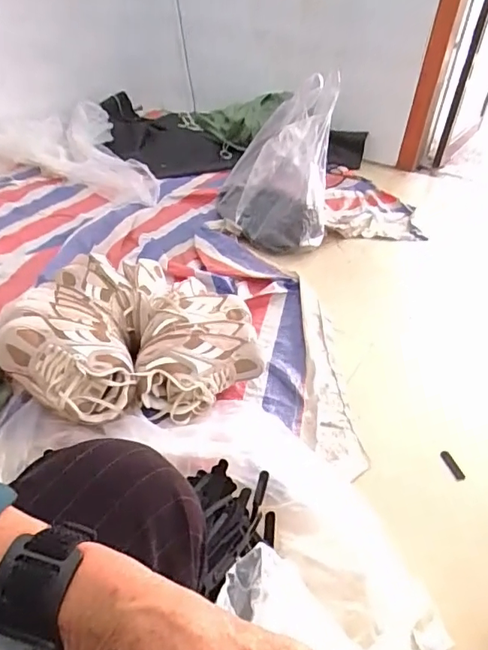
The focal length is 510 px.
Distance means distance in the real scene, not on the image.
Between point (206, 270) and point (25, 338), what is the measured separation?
609 millimetres

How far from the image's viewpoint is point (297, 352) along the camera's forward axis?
1.176 m

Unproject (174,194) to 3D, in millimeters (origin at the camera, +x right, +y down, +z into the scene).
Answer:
(-261, -489, 1909)

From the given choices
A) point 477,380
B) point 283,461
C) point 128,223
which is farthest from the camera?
point 128,223

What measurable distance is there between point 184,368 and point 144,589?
2.222ft

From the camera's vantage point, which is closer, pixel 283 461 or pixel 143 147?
pixel 283 461

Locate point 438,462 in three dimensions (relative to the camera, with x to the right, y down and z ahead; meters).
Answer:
(0.363, 0.257, 0.950)

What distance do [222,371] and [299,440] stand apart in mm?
189

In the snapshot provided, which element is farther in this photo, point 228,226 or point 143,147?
point 143,147

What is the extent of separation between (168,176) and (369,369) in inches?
52.56

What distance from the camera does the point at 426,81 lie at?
2.145m

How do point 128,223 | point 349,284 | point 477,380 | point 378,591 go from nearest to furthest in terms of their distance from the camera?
point 378,591 → point 477,380 → point 349,284 → point 128,223

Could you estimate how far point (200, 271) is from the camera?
1391 millimetres

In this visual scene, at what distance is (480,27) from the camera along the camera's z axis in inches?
79.62

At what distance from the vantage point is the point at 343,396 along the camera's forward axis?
1.062 metres

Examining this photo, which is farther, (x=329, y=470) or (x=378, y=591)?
(x=329, y=470)

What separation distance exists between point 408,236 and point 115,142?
141.0 cm

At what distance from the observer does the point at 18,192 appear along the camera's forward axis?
1.930 meters

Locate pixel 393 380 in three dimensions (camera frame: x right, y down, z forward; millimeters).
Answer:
(343, 127, 1171)

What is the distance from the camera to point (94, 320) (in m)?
0.957

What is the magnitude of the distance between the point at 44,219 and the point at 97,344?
3.309ft

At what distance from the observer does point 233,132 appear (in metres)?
2.261

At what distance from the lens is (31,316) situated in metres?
0.924
